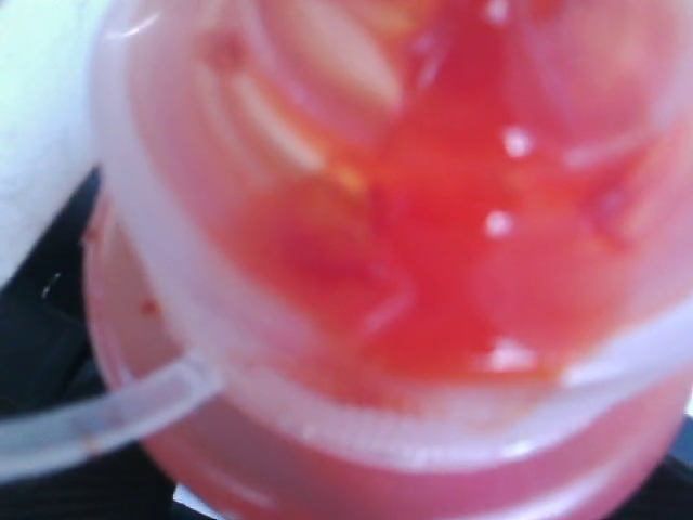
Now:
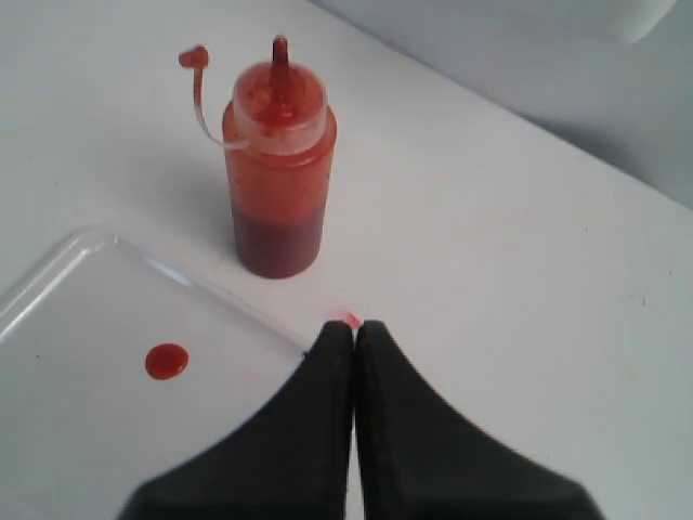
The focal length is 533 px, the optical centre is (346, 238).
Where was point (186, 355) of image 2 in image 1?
out of view
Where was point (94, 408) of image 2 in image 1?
out of view
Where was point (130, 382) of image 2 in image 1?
out of view
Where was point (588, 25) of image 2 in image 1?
out of view
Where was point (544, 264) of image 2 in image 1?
out of view
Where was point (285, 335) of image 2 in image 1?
out of view
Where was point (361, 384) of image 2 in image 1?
on the gripper
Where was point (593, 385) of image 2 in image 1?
out of view
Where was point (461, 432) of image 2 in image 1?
on the gripper
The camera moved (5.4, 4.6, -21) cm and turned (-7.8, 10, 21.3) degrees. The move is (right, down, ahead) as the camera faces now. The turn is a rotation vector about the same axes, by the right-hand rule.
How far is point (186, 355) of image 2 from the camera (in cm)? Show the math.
In image 1: out of view, so can't triangulate
Depth by eye ≈ 39.3 cm
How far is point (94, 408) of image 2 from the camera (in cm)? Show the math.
In image 1: out of view, so can't triangulate
Depth by eye ≈ 36.8 cm
